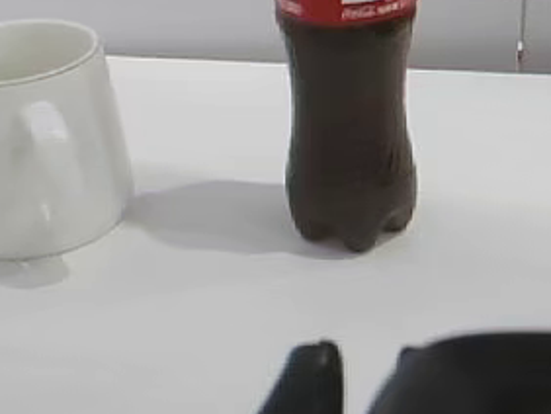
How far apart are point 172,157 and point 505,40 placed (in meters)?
0.254

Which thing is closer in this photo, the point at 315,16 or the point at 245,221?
the point at 315,16

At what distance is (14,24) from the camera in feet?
1.589

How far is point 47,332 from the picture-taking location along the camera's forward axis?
40.6cm

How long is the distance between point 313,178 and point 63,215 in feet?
0.376

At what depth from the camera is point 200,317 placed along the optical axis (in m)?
0.408

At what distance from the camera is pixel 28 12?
26.88 inches

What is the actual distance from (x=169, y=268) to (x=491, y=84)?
262mm

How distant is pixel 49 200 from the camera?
1.435ft

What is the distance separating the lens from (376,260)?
43.5 centimetres

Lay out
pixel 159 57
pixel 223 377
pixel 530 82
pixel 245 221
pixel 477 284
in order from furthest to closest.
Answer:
1. pixel 159 57
2. pixel 530 82
3. pixel 245 221
4. pixel 477 284
5. pixel 223 377

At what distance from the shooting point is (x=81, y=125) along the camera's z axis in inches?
17.25

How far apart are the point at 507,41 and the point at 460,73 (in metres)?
0.054

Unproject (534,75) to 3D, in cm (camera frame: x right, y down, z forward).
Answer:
(16.6, -8.4, 60.3)

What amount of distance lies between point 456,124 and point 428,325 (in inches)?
7.41

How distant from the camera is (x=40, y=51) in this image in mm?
482

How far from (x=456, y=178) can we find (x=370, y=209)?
84mm

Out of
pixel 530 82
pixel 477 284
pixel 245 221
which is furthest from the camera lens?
pixel 530 82

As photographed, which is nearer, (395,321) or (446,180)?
(395,321)

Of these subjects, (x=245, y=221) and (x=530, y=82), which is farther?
(x=530, y=82)

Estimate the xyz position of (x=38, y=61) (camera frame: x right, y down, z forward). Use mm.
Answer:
(-116, -72, 481)

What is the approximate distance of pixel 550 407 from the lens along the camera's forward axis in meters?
0.073

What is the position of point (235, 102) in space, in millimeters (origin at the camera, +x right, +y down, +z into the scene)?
(-25, -65, 592)
